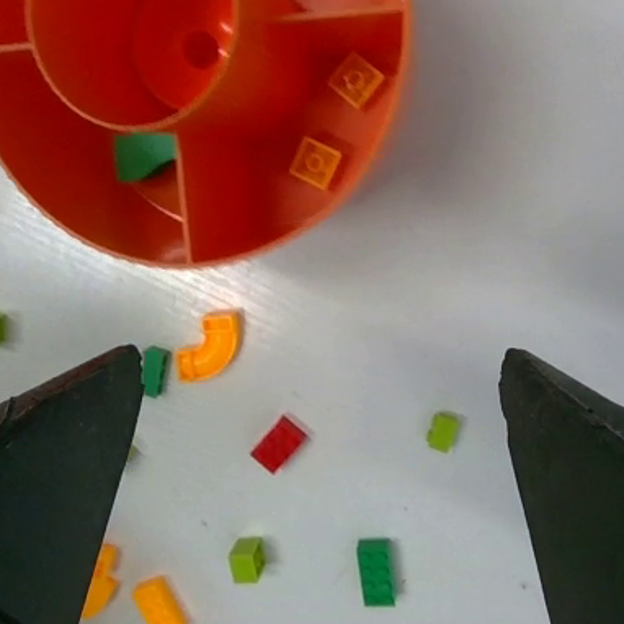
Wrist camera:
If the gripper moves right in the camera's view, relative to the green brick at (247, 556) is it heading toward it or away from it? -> Away from it.
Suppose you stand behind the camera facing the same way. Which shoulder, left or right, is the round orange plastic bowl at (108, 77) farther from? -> Right.
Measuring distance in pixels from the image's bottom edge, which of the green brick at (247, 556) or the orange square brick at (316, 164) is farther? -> The orange square brick.
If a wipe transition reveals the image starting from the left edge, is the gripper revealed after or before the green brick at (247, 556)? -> After.
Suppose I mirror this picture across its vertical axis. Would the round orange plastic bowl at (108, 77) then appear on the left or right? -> Right.
